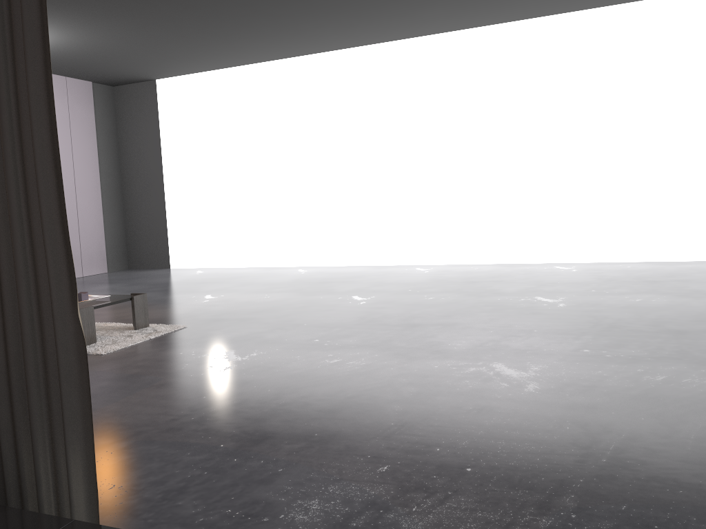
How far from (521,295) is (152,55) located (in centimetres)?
576

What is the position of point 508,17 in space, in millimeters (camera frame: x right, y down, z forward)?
(1866, -2605, 7330)

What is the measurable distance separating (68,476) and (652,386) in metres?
2.43

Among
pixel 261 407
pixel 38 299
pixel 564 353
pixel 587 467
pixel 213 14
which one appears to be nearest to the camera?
pixel 38 299

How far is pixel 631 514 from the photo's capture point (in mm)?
1720

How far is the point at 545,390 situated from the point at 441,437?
72cm

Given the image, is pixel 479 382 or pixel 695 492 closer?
pixel 695 492

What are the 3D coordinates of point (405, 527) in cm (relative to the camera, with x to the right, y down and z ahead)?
(15, 83, 172)

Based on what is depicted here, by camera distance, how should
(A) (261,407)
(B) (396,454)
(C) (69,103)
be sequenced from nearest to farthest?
(B) (396,454) < (A) (261,407) < (C) (69,103)

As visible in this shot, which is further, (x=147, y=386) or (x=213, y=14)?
(x=213, y=14)

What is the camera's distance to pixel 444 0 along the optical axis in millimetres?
6538

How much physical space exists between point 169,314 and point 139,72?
5008mm

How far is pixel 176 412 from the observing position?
281 cm

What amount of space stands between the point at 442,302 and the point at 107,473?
11.4ft

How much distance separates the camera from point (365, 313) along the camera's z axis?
4.96 m

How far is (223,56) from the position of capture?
8.38 meters

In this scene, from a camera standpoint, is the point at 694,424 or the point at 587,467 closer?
the point at 587,467

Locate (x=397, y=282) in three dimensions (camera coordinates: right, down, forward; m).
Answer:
(0.49, 0.52, 6.69)

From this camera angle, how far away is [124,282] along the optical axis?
8.25 metres

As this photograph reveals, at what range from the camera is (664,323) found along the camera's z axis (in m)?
4.00

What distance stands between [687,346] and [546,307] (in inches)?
55.0

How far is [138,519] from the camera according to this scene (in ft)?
6.09

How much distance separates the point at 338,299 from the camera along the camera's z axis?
18.9 ft
